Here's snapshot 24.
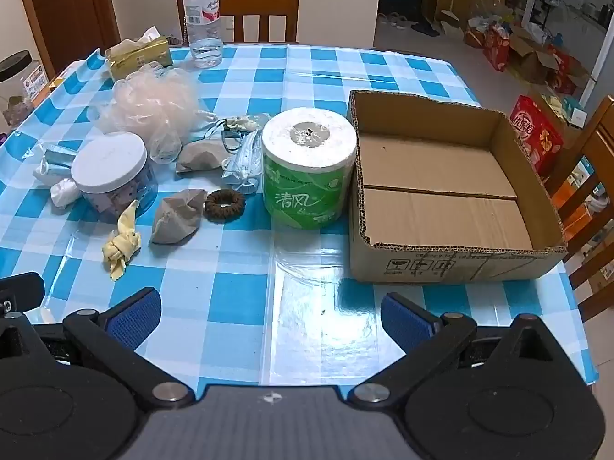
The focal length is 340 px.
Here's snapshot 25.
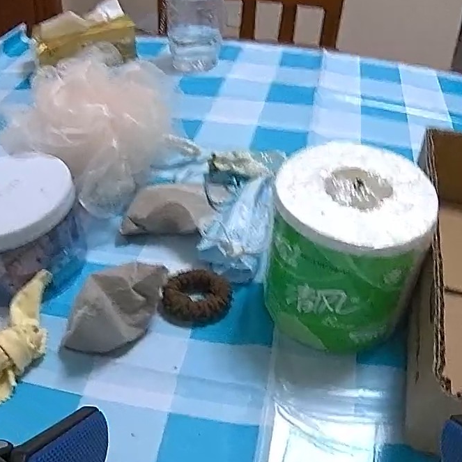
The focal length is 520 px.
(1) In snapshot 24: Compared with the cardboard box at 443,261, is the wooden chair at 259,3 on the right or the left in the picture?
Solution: left
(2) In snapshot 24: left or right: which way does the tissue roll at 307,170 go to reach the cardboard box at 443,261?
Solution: right
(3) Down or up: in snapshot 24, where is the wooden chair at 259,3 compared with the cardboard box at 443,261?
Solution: up
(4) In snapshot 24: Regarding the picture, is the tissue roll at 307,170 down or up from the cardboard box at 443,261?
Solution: up
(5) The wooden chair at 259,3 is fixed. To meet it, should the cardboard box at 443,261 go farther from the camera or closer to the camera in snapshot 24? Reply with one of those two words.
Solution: farther
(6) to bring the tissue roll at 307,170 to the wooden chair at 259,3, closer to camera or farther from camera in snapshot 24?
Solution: farther
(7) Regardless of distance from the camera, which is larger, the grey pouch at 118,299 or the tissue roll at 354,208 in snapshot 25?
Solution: the tissue roll
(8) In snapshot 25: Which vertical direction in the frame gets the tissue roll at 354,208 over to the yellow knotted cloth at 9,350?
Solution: down
